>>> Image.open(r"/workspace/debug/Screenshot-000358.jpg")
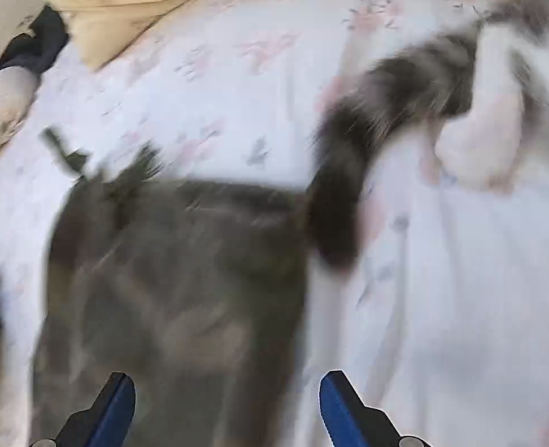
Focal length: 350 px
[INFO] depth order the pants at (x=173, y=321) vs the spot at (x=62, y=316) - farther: the spot at (x=62, y=316)
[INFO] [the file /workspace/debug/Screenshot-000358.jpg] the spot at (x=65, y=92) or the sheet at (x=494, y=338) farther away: the spot at (x=65, y=92)
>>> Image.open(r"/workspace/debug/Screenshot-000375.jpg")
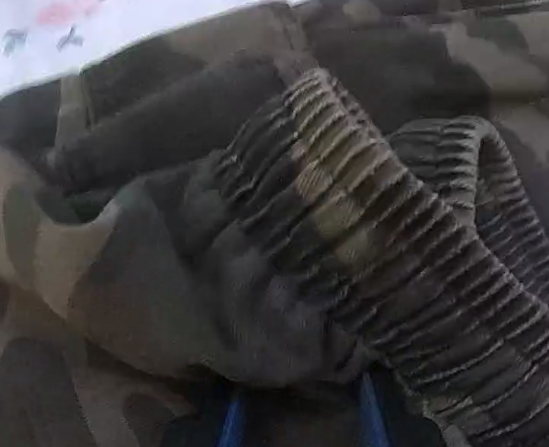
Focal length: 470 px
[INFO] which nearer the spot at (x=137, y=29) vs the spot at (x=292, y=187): the spot at (x=292, y=187)
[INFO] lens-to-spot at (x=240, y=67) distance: 14 cm
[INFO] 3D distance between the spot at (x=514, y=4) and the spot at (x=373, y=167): 13 cm
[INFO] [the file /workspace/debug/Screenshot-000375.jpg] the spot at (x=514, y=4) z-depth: 17 cm
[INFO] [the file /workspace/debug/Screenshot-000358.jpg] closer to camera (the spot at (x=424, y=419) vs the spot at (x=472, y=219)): the spot at (x=424, y=419)
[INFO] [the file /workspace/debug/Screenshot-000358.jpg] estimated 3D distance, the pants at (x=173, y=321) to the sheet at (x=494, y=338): 15 cm
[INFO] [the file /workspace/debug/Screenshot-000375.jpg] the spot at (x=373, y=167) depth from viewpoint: 10 cm
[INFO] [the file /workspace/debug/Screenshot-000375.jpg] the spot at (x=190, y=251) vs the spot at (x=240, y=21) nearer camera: the spot at (x=190, y=251)
